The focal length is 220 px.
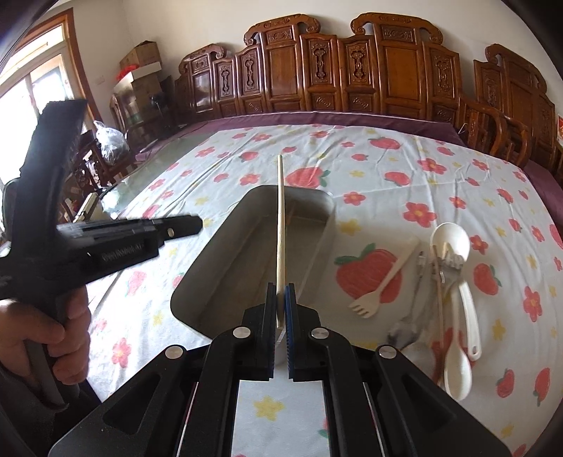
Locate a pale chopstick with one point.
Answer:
(280,225)

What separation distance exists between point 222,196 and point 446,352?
42.3cm

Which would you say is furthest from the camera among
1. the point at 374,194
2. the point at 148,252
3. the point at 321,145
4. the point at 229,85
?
the point at 229,85

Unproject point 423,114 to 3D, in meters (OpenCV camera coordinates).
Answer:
(0.764, -0.654, 0.829)

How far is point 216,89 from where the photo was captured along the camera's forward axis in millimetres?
1300

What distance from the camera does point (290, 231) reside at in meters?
0.299

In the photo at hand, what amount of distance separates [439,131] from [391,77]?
0.392 metres

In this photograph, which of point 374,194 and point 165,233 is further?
point 374,194

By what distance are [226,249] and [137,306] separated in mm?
164

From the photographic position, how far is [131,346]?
0.209 m

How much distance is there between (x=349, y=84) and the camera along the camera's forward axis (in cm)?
93.4

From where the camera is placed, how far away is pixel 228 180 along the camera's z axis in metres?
0.440

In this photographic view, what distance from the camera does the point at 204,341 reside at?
0.209 meters

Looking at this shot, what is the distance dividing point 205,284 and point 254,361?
185 mm

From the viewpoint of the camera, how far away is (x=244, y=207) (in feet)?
0.943

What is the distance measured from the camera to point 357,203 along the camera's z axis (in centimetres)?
31.8

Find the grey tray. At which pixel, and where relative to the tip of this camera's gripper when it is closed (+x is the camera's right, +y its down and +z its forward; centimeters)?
[225,267], offset (-7.1, 0.2, 13.9)

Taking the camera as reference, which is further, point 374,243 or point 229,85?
point 229,85

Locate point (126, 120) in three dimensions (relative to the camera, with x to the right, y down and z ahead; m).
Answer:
(-1.309, -0.994, 1.300)
